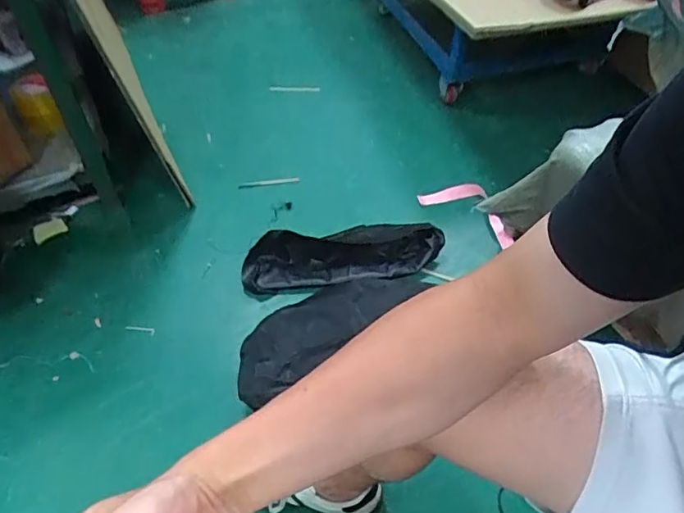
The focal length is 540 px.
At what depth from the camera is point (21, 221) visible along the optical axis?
4.140ft

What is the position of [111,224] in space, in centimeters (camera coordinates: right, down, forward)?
(-56.8, -8.0, 133.5)

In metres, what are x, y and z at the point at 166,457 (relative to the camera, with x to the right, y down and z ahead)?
(-0.309, 0.355, 0.953)

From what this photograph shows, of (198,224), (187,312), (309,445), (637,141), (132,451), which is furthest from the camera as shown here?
(198,224)

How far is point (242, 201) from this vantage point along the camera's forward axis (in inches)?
52.06

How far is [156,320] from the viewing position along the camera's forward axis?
1.109 meters

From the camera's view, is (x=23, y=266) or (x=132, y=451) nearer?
(x=132, y=451)

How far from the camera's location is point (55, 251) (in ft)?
4.181

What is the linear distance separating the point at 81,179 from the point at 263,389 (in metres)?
0.688

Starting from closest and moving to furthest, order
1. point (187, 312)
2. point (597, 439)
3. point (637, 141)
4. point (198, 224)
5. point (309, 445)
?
1. point (637, 141)
2. point (309, 445)
3. point (597, 439)
4. point (187, 312)
5. point (198, 224)

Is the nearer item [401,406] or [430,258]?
[401,406]

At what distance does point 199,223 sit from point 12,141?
419mm

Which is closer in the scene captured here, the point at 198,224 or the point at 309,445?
the point at 309,445

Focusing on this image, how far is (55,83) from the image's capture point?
1.123 m

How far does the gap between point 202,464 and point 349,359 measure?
0.402 ft

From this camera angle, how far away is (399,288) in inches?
43.84

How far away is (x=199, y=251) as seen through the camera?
1214 millimetres

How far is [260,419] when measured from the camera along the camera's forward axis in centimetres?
38.0

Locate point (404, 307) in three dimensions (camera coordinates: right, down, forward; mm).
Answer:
(48, 40, 418)

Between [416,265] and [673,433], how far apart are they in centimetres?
72.0

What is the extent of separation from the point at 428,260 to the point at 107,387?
68.1cm

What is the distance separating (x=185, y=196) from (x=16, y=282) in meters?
0.411

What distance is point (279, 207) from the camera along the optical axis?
133.1 cm
